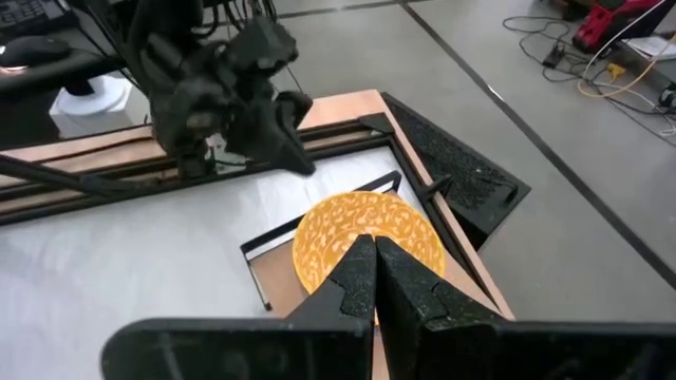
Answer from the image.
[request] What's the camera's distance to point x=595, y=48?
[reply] About 242.5 cm
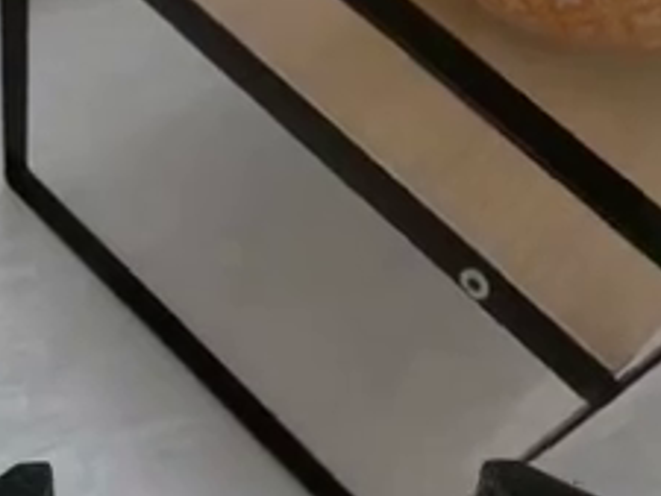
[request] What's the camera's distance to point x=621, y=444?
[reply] About 37.4 cm
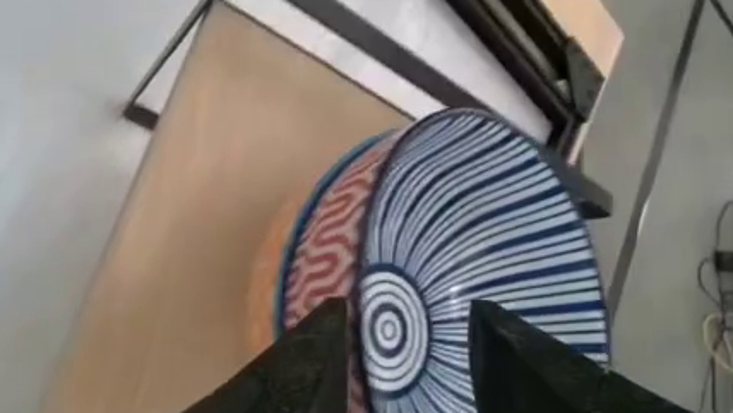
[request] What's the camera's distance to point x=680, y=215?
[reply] About 238.3 cm
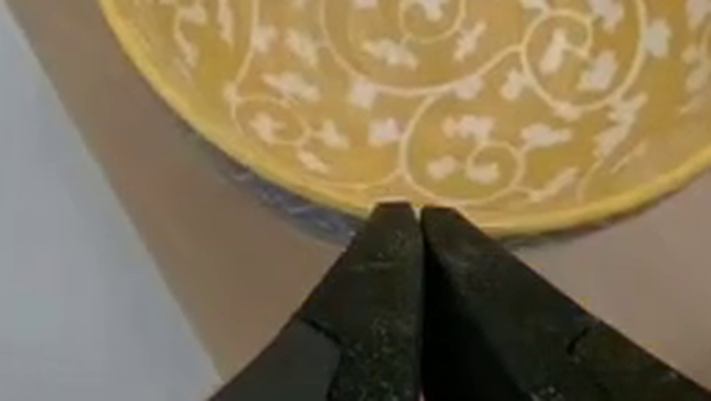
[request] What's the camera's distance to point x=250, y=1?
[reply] About 18.4 cm
